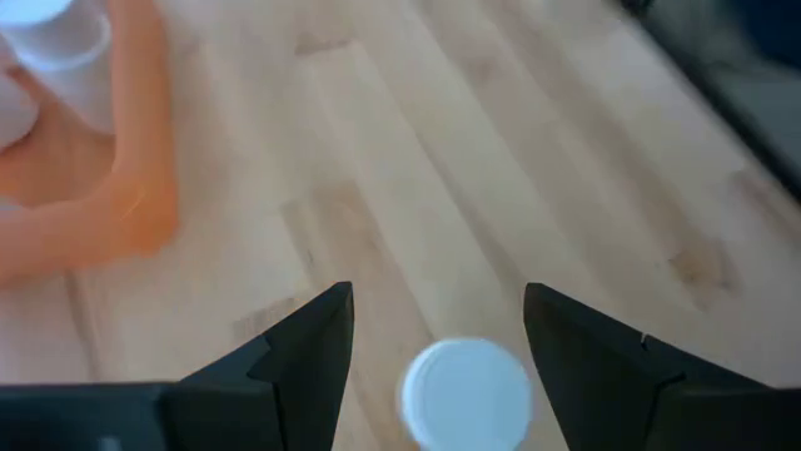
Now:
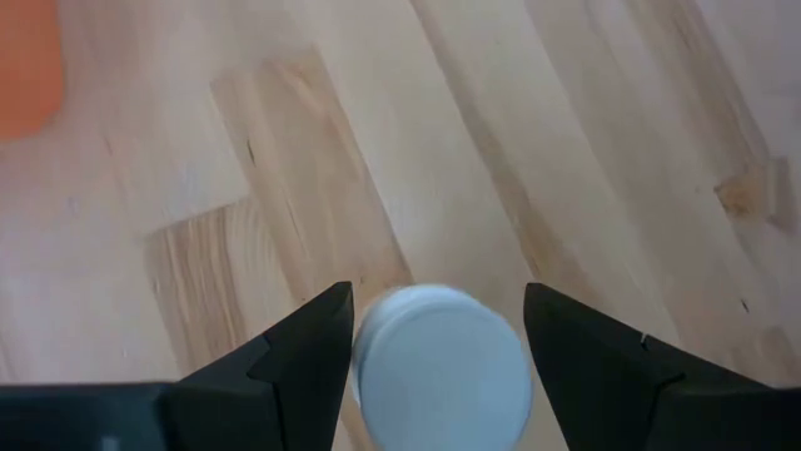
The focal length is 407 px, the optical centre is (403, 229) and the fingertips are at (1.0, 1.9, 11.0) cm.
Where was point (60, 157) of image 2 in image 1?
[172, 266]
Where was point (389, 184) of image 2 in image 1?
[415, 275]
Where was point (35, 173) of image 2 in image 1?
[153, 280]
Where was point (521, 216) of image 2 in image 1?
[516, 292]
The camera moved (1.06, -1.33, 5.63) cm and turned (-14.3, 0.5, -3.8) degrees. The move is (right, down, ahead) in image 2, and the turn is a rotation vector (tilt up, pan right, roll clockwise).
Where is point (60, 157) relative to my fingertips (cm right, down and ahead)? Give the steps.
In image 1: (172, 266)
Lens distortion: small
Corrected for the turn = (172, 266) rotated by (14.3, -0.5, 3.8) degrees = (166, 148)
Disparity in x = 166 - 60 = 106 px
Pixels from centre = 166 - 403 = -237 px
Depth = (focal length · move right - pixels from centre · move ahead) / disparity = (407 · 1.06 - (-237) · 5.63) / 106 = (431.42 - (-1334.31)) / 106 = 1765.73 / 106 = 16.7 cm
Right of the camera ≈ -14.3 cm
Down from the camera ≈ -3.0 cm
From the fingertips = (right, down, depth) - fingertips = (-14.3, -3.0, 16.7) - (1.0, 1.9, 11.0) = (-15.3, -4.9, 5.7) cm
Between the fingers? no
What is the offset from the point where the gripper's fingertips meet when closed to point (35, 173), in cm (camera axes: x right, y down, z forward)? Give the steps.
In image 1: (153, 280)
Lens distortion: small
Corrected for the turn = (153, 280) rotated by (14.3, -0.5, 3.8) degrees = (147, 161)
Disparity in x = 147 - 35 = 112 px
Pixels from centre = 147 - 403 = -256 px
Depth = (focal length · move right - pixels from centre · move ahead) / disparity = (407 · 1.06 - (-256) · 5.63) / 112 = (431.42 - (-1441.28)) / 112 = 1872.7 / 112 = 16.7 cm
Right of the camera ≈ -15.3 cm
Down from the camera ≈ -2.3 cm
From the fingertips = (right, down, depth) - fingertips = (-15.3, -2.3, 16.7) - (1.0, 1.9, 11.0) = (-16.3, -4.2, 5.7) cm
Between the fingers? no
